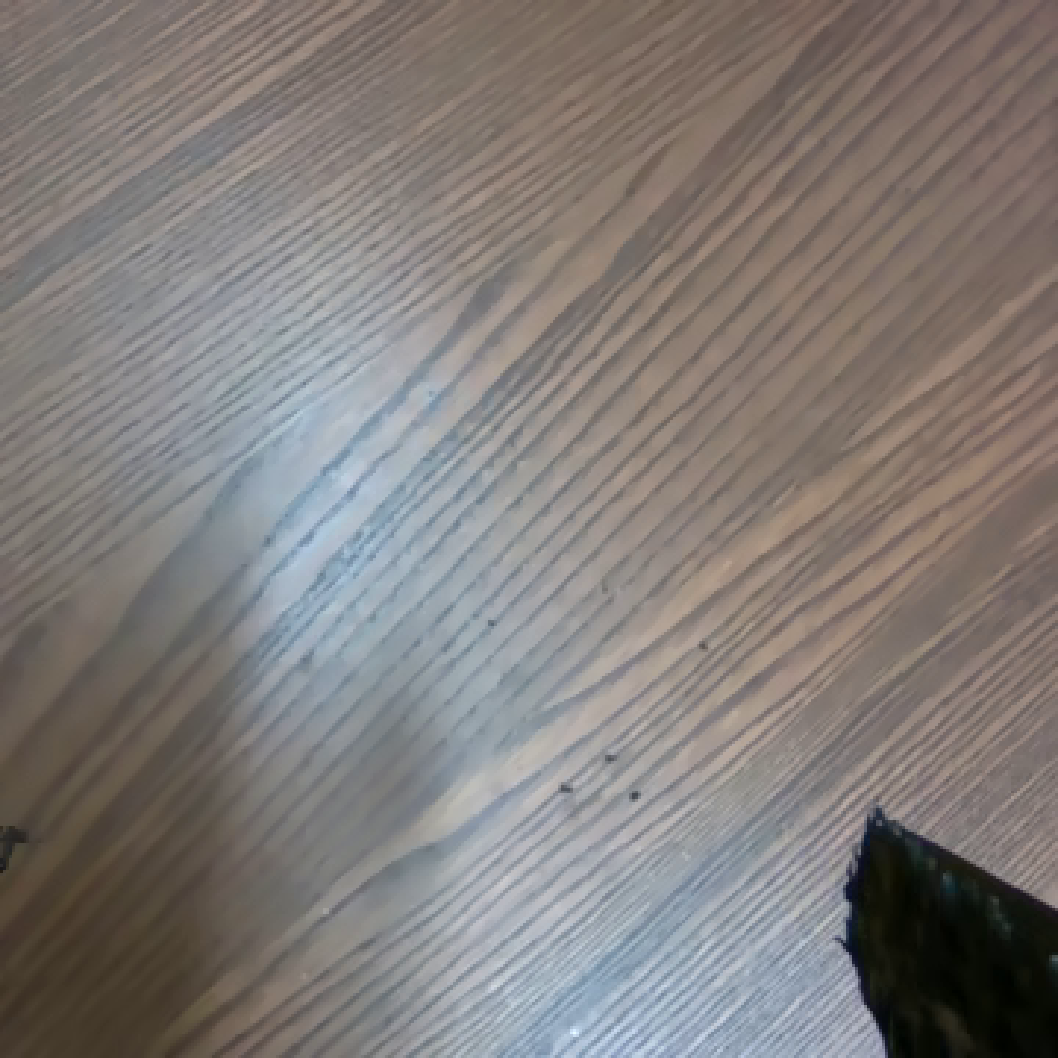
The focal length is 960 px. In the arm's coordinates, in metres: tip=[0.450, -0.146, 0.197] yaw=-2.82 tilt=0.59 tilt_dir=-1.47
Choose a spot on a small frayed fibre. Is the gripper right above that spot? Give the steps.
Small frayed fibre: pixel (1, 853)
Spot straight below the gripper: (304, 713)
Error right in the image ≈ -0.087 m
Error up in the image ≈ -0.040 m
Image right, in the arm's axes = (cos(yaw), sin(yaw)) = (cos(-2.82), sin(-2.82)) = (-0.949, -0.316)
Image up, in the arm's axes = (-sin(yaw), cos(yaw)) = (0.316, -0.949)
Move = error right · image right + error up · image up = -0.087 · (-0.949, -0.316) + (-0.040) · (0.316, -0.949) = (0.070, 0.065) m
New position = tip + move = (0.450, -0.146) + (0.070, 0.065) = (0.520, -0.081) m
Length of the move = √(0.070² + 0.065²) = 0.096 m
Lined up (within 0.02 m)? 0.096 ≥ 0.02, so no
